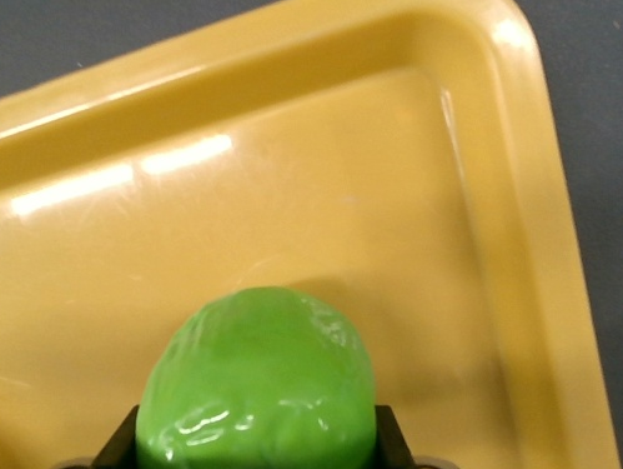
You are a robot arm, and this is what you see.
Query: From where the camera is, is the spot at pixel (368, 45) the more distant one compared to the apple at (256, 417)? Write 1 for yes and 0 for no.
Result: 1
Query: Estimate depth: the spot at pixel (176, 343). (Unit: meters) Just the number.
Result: 0.141
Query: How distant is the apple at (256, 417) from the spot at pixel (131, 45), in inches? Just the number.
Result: 5.8
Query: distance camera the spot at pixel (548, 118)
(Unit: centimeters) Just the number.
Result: 14.9
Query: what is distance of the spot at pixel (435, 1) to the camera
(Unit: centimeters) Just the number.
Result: 14.9
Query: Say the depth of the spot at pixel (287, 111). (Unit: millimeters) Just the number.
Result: 184
